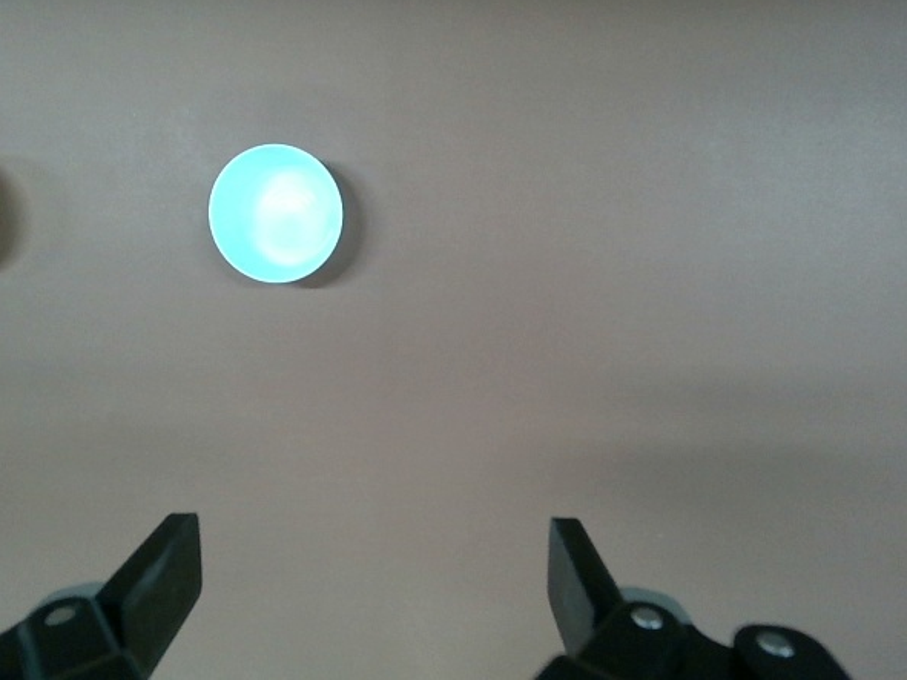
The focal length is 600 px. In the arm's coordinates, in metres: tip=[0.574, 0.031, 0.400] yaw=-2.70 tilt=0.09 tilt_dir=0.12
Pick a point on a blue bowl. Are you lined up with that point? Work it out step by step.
Blue bowl: at (277, 212)
Spot straight below the gripper: (442, 340)
Gap right in the image ~ -0.153 m
Gap up in the image ~ 0.122 m
Image right, in the arm's axes = (cos(yaw), sin(yaw)) = (cos(-2.70), sin(-2.70)) = (-0.904, -0.427)
Image up, in the arm's axes = (-sin(yaw), cos(yaw)) = (0.427, -0.904)
Move = gap right * image right + gap up * image up = -0.153 * (-0.904, -0.427) + 0.122 * (0.427, -0.904) = (0.190, -0.045) m
Target = tip + move = (0.574, 0.031) + (0.190, -0.045) = (0.764, -0.014) m
Distance to move = sqrt(0.190**2 + (-0.045)**2) = 0.195 m
Lined up (within 0.02 m)? 0.195 >= 0.02, so no
